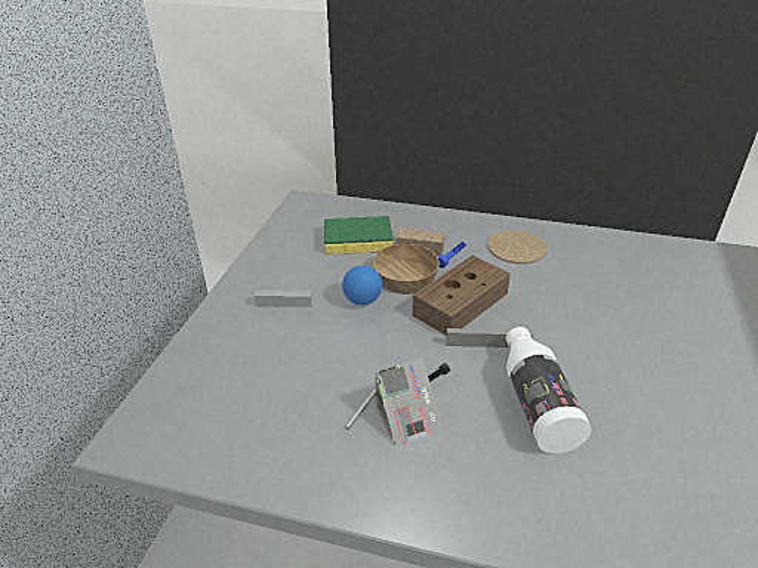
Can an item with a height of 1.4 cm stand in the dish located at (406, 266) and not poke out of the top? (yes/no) Yes
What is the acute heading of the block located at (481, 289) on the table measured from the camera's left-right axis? 46°
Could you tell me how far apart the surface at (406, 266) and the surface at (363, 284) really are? 12.9 cm
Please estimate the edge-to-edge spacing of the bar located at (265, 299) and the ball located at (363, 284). 4.5 cm
